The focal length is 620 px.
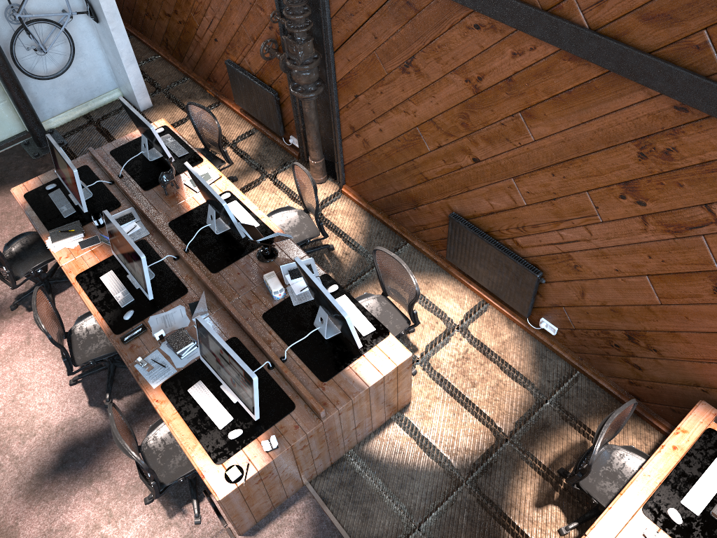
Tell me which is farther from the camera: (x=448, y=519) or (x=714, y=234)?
(x=448, y=519)

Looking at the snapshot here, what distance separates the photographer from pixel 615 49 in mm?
3517

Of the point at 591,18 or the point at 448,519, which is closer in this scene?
the point at 591,18

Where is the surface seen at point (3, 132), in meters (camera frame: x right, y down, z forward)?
(-4.55, -1.76, 7.96)

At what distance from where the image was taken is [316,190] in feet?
18.2

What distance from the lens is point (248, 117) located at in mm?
7974

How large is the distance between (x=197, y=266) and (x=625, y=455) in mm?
3727

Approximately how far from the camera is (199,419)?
177 inches

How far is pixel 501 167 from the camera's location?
486 cm

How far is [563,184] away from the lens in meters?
4.46

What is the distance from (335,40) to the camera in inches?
222

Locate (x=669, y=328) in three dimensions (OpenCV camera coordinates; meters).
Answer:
(2.21, 0.43, 4.42)

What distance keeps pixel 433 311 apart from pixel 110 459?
3.09m

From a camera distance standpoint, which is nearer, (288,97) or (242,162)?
(288,97)

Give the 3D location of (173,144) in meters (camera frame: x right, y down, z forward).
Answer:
(-1.96, -1.31, 6.57)

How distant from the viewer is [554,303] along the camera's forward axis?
528 centimetres

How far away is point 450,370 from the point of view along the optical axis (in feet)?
18.1

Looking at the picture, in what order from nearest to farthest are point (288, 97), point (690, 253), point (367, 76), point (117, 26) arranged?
point (690, 253)
point (367, 76)
point (288, 97)
point (117, 26)

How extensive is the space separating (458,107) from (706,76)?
6.33ft

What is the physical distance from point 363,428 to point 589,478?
1710mm

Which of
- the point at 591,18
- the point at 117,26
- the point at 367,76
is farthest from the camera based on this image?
the point at 117,26

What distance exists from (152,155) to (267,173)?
1.39 metres

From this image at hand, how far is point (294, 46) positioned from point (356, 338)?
291cm
